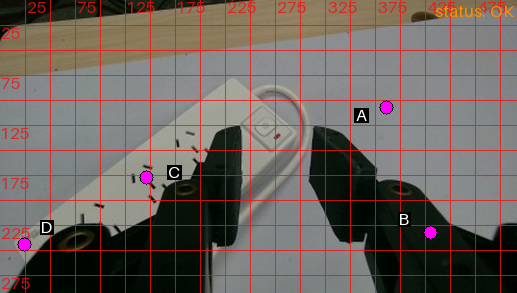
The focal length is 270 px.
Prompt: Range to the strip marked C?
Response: around 0.206 m

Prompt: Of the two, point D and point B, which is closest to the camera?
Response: point B

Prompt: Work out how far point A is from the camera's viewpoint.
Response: around 0.282 m

